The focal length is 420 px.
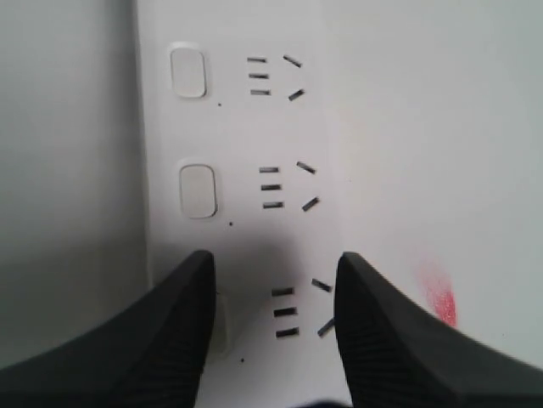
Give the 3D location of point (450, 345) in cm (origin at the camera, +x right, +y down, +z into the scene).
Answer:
(3.0, 2.7, 7.1)

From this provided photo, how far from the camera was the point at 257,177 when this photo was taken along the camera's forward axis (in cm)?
14.9

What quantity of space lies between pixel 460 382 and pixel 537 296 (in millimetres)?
200

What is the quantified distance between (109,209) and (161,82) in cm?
5.2

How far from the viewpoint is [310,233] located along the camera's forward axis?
15.2 cm

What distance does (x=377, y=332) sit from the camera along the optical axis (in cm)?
8.2

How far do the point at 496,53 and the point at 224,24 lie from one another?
17.5cm

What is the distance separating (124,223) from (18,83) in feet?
0.21

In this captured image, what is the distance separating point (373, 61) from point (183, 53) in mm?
108

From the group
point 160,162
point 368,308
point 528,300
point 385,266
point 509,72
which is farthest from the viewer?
point 509,72

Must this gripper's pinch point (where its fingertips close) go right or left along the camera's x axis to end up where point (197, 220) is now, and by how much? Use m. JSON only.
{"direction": "left", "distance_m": 0.026}

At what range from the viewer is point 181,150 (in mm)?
142

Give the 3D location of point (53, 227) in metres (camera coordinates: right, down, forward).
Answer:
(-0.078, 0.014, 0.151)

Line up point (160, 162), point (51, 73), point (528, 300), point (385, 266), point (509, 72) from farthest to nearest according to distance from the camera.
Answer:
point (509, 72), point (528, 300), point (385, 266), point (51, 73), point (160, 162)

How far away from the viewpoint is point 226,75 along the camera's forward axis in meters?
0.15

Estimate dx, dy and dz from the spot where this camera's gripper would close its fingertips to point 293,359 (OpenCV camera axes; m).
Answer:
(0.006, 0.024, 0.020)

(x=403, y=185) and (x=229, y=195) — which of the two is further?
(x=403, y=185)

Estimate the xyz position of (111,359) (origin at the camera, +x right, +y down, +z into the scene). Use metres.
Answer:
(-0.024, 0.026, 0.063)

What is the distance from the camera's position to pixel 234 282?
0.454 ft

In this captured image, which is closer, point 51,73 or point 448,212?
point 51,73

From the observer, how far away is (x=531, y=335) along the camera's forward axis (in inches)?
8.35

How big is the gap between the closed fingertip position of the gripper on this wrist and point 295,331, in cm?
2.7

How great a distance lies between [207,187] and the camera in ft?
0.47

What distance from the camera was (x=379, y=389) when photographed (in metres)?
0.08

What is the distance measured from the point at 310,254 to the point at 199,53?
0.269 feet

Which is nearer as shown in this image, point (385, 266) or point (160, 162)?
point (160, 162)

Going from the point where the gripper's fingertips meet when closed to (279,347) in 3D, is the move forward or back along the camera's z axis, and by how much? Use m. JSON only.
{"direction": "forward", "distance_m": 0.019}
